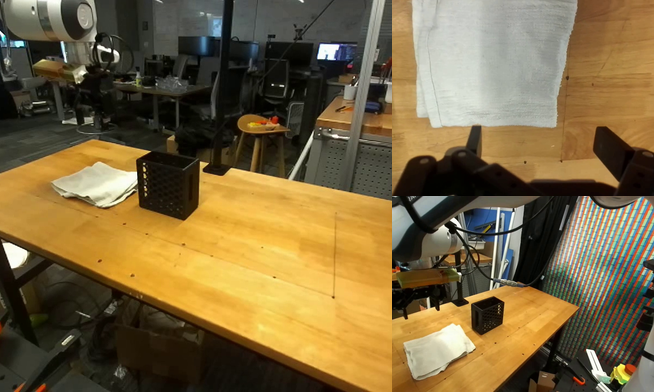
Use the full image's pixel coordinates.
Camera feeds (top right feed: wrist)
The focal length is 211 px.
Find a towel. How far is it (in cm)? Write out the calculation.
Location: (492, 63)
Edges: (416, 64), (565, 64)
Apparent span = 565 - 416 = 149 px
Real span: about 20.2 cm
Depth = focal length * real span / apparent span = 211 * 20.2 / 149 = 28.6 cm
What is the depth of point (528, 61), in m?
0.28
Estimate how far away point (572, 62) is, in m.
0.31
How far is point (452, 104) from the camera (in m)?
0.30
